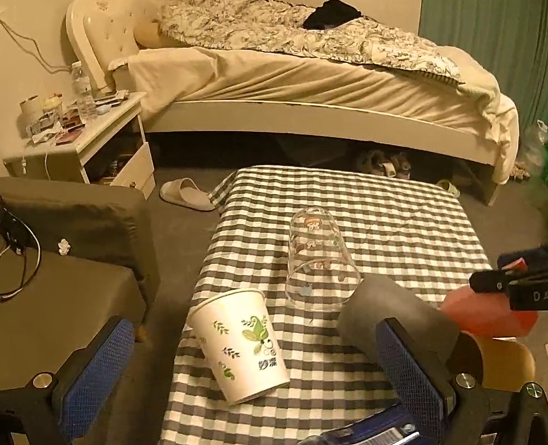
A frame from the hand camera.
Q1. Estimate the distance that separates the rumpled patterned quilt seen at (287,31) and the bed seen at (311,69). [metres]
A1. 0.357 metres.

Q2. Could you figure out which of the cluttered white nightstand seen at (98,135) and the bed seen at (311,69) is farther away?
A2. The bed.

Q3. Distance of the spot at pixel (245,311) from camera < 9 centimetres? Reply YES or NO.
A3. NO.

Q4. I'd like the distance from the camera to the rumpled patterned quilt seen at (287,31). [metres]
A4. 1.175 metres.

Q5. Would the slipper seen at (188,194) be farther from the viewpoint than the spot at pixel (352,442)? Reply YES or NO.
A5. YES.

